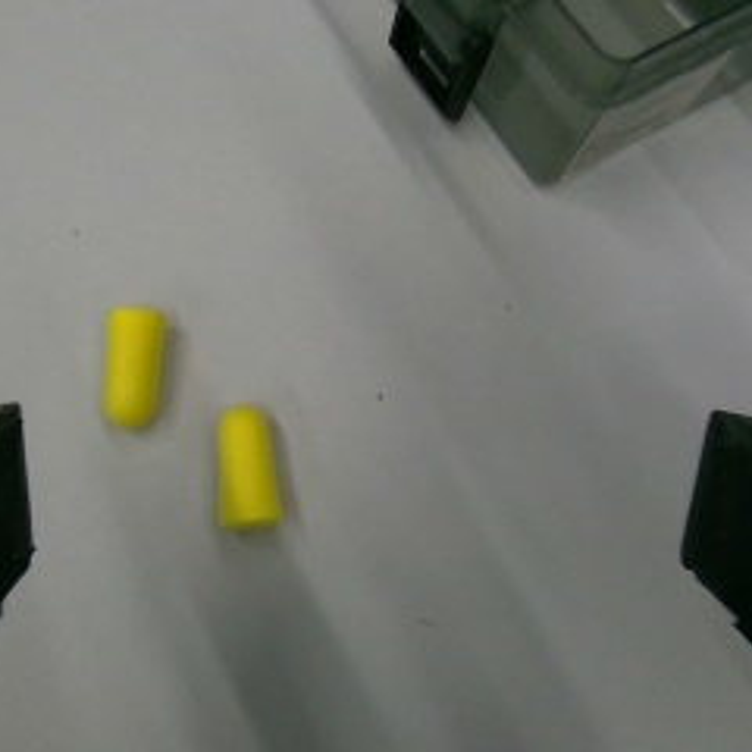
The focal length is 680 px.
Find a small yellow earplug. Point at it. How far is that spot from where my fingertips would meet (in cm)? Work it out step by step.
Where the fingertips would meet: pixel (341, 415), depth ≈ 11.2 cm
Small yellow earplug: pixel (249, 477), depth ≈ 13.4 cm
Ahead = object depth - fingertip depth = 13.4 - 11.2 = 2.2 cm
Right of the fingertips ≈ -1.6 cm
Down from the fingertips ≈ 1.4 cm
Total distance = √(ahead² + right² + down²) = √(2.2² + (-1.6)² + 1.4²) = 3.1 cm
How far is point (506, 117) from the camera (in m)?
0.156
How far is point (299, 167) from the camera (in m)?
0.163
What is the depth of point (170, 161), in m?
0.165
